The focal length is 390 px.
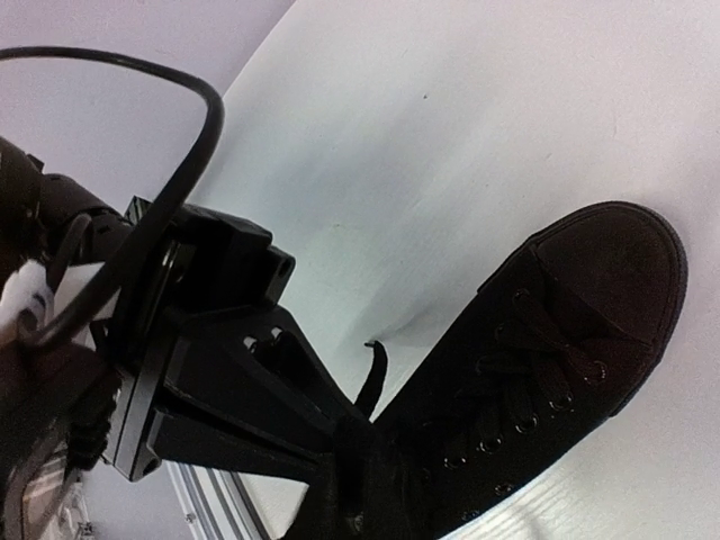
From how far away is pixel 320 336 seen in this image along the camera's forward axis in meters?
0.274

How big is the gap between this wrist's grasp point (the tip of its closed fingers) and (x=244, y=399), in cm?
3.8

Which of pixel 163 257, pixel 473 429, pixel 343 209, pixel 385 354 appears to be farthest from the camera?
pixel 343 209

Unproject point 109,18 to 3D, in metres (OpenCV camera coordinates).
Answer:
(-0.319, -0.332, 0.366)

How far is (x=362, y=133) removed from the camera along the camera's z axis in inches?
11.77

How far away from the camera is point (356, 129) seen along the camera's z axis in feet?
0.999

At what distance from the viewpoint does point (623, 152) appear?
0.170m

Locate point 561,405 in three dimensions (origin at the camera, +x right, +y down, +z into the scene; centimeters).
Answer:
(8.0, 5.2, 12.8)

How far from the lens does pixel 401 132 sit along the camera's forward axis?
0.896 ft

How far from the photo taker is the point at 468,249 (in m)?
0.219

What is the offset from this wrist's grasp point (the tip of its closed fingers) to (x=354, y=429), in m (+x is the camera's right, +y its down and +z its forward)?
(-0.001, 0.000, 0.024)

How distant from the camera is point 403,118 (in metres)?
0.276

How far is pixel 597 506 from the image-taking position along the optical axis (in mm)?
137

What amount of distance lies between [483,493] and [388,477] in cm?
8.4

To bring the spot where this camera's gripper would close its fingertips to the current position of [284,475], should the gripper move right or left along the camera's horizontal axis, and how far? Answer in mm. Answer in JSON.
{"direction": "left", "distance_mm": 24}

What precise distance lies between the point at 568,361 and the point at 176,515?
400mm

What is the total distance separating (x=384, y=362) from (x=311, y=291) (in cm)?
9.1

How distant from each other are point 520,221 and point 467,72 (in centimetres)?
12.5

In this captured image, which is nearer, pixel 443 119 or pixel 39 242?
pixel 39 242

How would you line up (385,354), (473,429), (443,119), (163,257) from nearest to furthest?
(163,257) < (473,429) < (385,354) < (443,119)

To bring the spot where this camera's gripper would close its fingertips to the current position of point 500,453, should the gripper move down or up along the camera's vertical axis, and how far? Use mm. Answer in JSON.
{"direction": "down", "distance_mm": 22}

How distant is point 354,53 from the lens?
0.336 m

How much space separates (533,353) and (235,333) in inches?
4.39

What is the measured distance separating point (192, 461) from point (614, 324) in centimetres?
15.7

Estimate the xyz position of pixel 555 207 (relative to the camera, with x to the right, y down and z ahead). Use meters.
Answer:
(0.111, -0.034, 0.191)

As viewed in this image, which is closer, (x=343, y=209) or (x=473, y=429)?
(x=473, y=429)
